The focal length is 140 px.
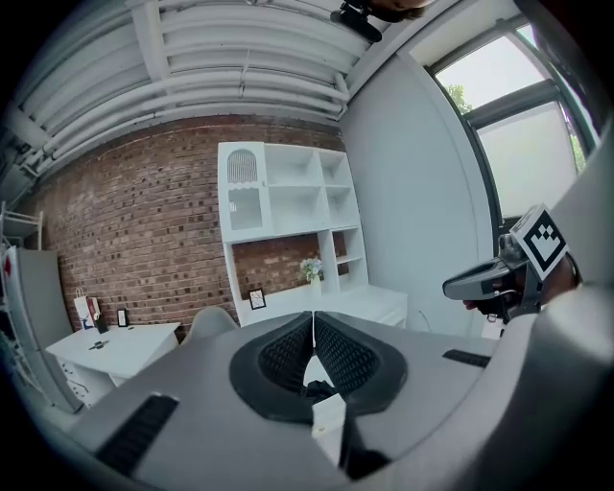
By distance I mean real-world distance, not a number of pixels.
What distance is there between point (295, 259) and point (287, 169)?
76.5cm

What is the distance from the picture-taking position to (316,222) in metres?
1.152

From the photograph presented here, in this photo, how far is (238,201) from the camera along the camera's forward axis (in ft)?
2.515

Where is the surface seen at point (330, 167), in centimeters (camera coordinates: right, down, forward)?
(20.6, -72.1, 128.0)

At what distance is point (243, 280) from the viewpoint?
1029 millimetres

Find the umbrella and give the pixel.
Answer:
[323, 388]

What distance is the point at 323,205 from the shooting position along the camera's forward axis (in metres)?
1.024

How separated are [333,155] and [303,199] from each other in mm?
452

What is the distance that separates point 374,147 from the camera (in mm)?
1184

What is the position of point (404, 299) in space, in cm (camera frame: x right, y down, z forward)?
(62.6, 37.2, 81.6)

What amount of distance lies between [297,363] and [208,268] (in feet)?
3.690

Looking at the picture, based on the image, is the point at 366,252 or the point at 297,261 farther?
the point at 366,252

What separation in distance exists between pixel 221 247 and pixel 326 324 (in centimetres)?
110.8

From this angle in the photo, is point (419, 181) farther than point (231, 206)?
Yes

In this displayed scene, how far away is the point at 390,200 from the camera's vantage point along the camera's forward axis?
116.0 centimetres

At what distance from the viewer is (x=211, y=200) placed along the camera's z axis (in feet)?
3.149

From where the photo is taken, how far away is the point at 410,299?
3.539ft

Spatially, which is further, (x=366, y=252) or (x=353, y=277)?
(x=366, y=252)
